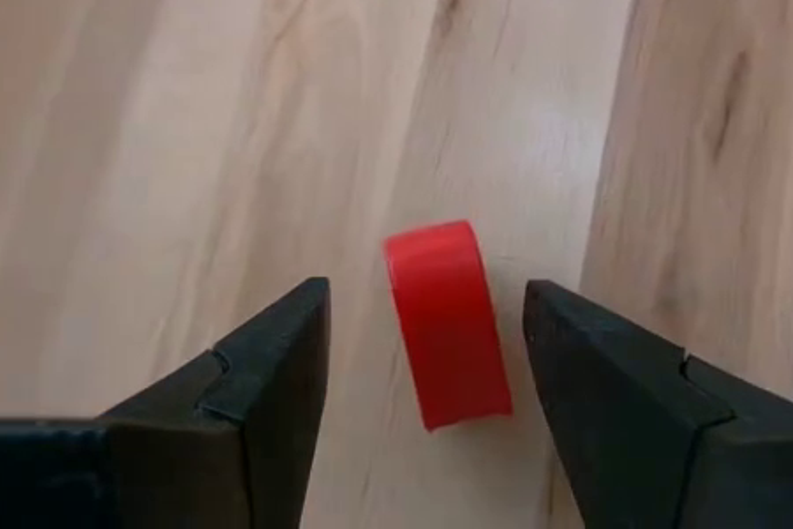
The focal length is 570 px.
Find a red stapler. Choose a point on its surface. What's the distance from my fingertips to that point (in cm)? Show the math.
Where the fingertips would meet: pixel (430, 316), depth ≈ 11.0 cm
Red stapler: pixel (444, 323), depth ≈ 10.3 cm
Ahead = object depth − fingertip depth = 10.3 − 11.0 = -0.7 cm
Right of the fingertips ≈ 0.2 cm
Down from the fingertips ≈ 0.0 cm
Straight-line distance = √(ahead² + right² + down²) = √((-0.7)² + 0.2² + 0.0²) = 0.7 cm
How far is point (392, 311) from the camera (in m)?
0.124
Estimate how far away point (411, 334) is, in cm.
10.3
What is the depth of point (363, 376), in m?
0.123
